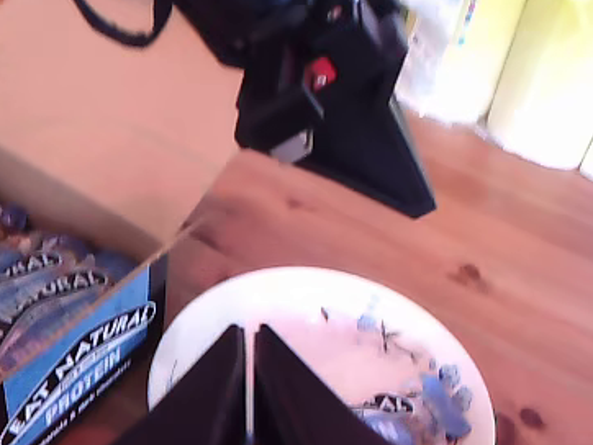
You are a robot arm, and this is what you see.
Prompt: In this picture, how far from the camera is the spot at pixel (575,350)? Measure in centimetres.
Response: Approximately 52.9 cm.

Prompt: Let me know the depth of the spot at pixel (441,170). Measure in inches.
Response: I'd say 26.7 in.

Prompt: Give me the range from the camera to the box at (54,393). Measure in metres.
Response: Estimated at 0.381 m.

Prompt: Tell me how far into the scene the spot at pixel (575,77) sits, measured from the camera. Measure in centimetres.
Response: About 65.4 cm from the camera.

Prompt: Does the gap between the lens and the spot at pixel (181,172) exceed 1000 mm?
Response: No.

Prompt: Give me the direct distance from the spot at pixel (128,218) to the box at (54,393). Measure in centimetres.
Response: ~11.1 cm

